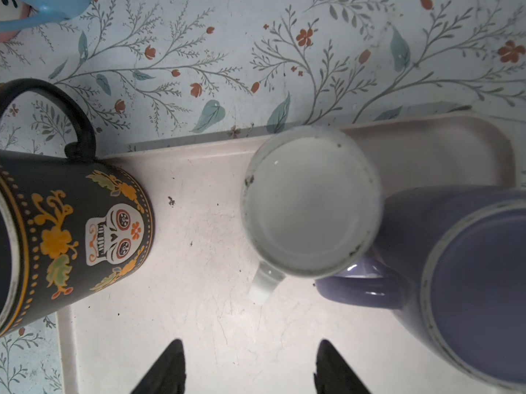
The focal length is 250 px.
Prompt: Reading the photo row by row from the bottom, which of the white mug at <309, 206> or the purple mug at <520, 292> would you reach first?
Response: The purple mug.

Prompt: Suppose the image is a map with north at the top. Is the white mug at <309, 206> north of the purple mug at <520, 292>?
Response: Yes.

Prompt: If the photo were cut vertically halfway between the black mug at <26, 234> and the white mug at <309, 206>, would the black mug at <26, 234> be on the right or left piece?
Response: Left.

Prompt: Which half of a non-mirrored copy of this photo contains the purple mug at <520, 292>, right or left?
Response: Right.

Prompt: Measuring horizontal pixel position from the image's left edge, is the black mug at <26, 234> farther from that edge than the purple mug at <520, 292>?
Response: No.

